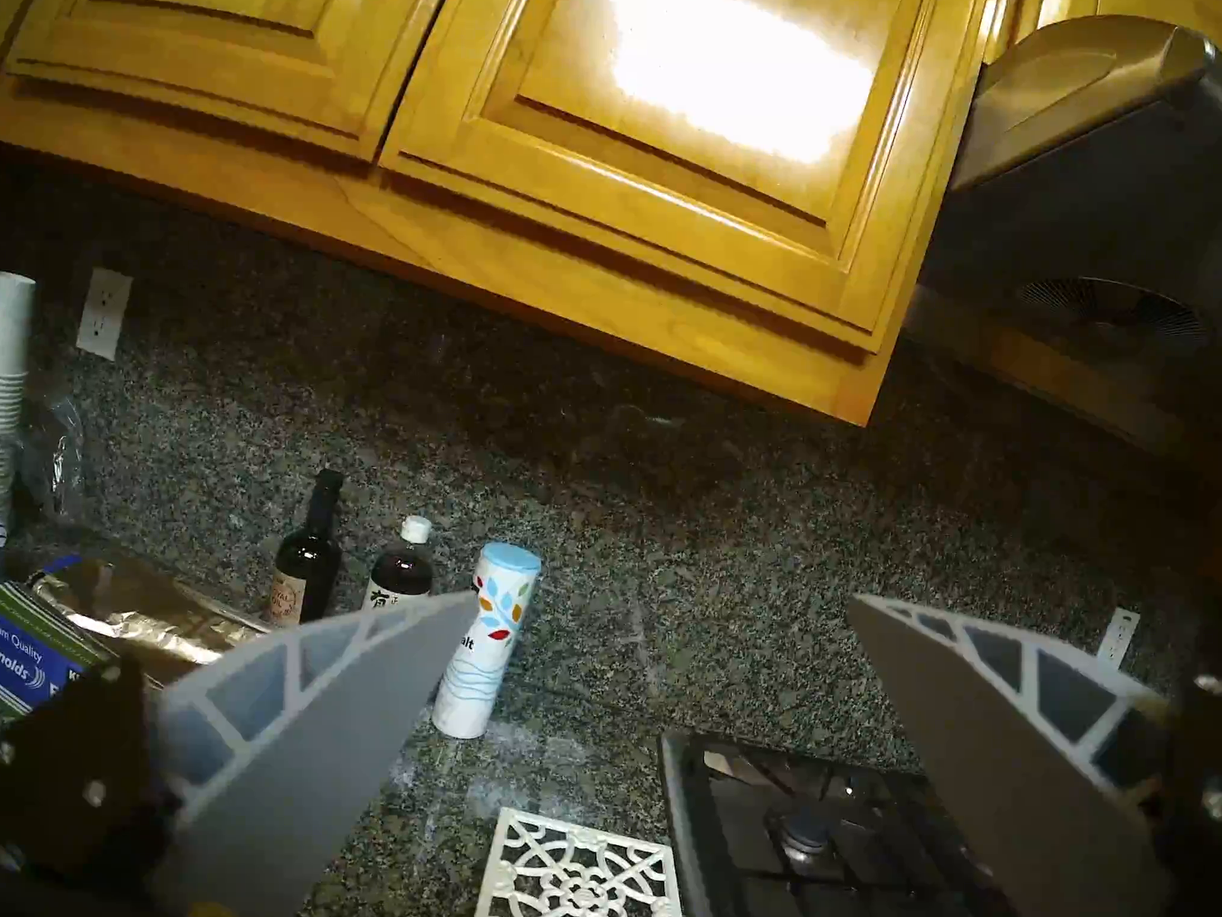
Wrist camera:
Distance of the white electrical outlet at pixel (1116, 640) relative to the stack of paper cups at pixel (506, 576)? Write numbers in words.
one hundred two centimetres
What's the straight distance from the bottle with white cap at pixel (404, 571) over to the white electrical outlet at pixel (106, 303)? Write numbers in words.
fifty-four centimetres
